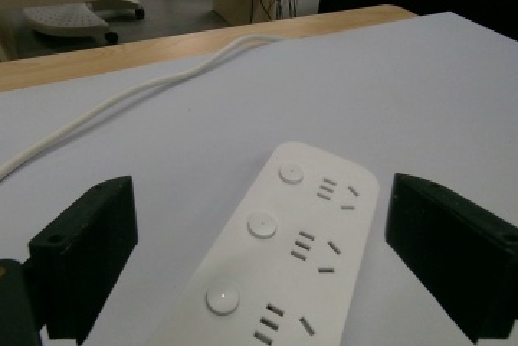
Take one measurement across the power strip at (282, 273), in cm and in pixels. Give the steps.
Actual size ≈ 6.6 cm
Edge pixels: (221, 233), (346, 315)
Size in the image = √((346 − 221)² + (315 − 233)²) = 149 px
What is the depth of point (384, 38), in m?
0.394
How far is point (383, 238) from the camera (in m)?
0.196
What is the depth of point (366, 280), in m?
0.177
